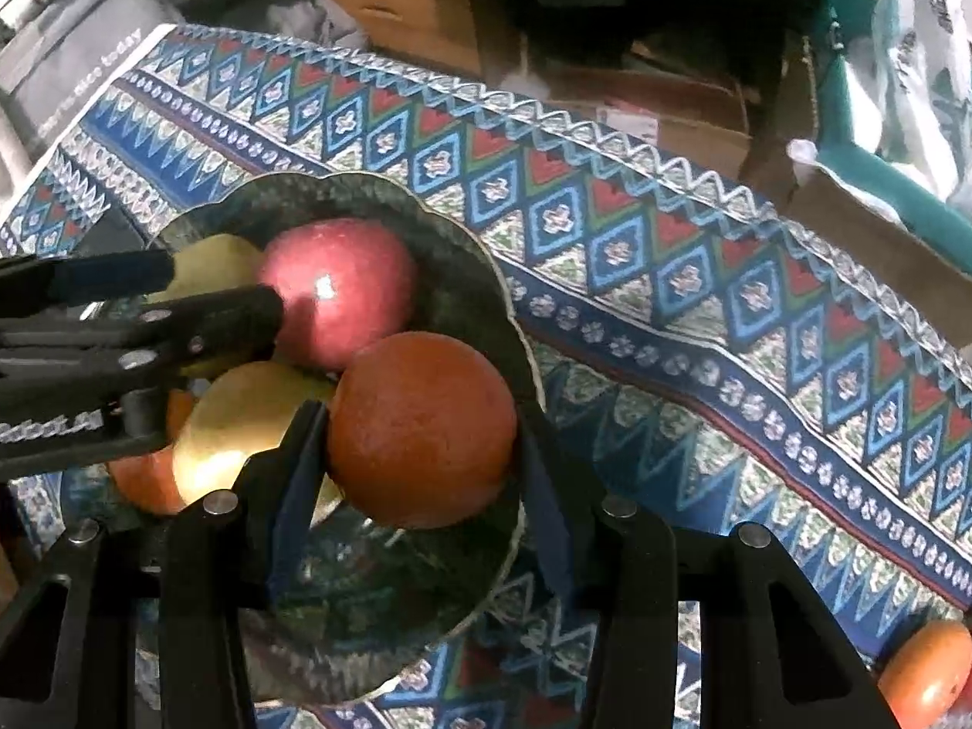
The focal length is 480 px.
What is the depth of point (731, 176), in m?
0.471
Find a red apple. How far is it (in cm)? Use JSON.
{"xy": [345, 278], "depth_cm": 17.0}
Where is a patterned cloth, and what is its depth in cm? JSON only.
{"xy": [731, 372], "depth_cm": 15.4}
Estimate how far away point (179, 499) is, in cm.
17.8
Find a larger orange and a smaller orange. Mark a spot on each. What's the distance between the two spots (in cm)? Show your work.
Larger orange: pixel (422, 414), depth ≈ 9.6 cm
Smaller orange: pixel (143, 479), depth ≈ 17.5 cm
Offset in the image plane ≈ 13.6 cm
Depth offset = 17.5 − 9.6 = 7.9 cm
Distance = √(offset in the image plane² + depth offset²) = √(13.6² + 7.9²) = 15.7 cm
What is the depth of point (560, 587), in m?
0.067
